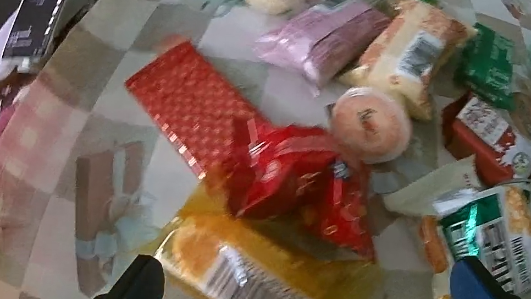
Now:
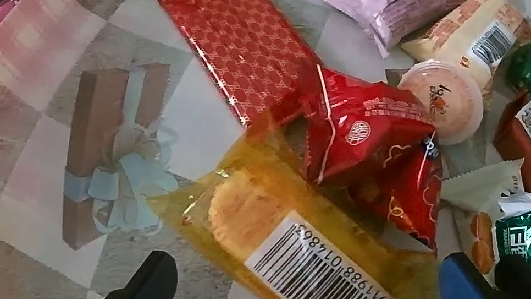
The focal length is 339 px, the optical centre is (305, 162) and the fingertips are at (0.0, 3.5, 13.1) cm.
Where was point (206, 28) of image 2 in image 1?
[166, 106]
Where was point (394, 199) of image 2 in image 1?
[328, 220]
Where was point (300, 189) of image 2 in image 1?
[235, 224]
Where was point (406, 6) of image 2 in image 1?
[329, 45]
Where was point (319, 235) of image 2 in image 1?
[248, 259]
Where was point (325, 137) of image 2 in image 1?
[251, 179]
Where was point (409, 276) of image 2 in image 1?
[337, 283]
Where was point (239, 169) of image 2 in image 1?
[189, 216]
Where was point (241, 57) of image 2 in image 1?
[195, 125]
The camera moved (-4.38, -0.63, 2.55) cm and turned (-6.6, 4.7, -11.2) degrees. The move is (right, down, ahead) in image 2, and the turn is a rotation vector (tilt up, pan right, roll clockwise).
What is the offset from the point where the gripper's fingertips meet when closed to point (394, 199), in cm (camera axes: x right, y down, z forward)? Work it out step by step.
Same point in image 1: (328, 220)
Lens distortion: small
Corrected for the turn = (328, 220) rotated by (6.6, -4.7, 11.2) degrees = (292, 181)
Shift in x = 292 − 394 = -102 px
Pixels from centre = 292 − 305 = -13 px
Depth = (focal length × move right − pixels from centre × move ahead) ÷ shift = (339 × (-4.38) − (-13) × 2.55) ÷ (-102) = (-1484.82 − (-33.15)) ÷ (-102) = -1451.67 ÷ (-102) = 14.2 cm
Right of the camera = (x − centre x) × depth ÷ focal length = (394 − 305) × 14.2 ÷ 339 = 3.7 cm
Down from the camera = (y − centre y) × depth ÷ focal length = (199 − 162) × 14.2 ÷ 339 = 1.5 cm
From the fingertips = (right, down, depth) − fingertips = (3.7, 1.5, 14.2) − (0.0, 3.5, 13.1) = (3.7, -2.0, 1.1) cm
Is that point where the fingertips would close? no
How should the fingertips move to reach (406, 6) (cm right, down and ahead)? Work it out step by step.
Same point in image 1: (329, 45)
Lens distortion: too large to triangulate
Depth ≈ 17.8 cm
Right of the camera ≈ 5.9 cm
Down from the camera ≈ -9.1 cm
From the fingertips = (right, down, depth) − fingertips = (5.9, -9.1, 17.8) − (0.0, 3.5, 13.1) = (5.9, -12.6, 4.7) cm
Is that point where the fingertips would close? no
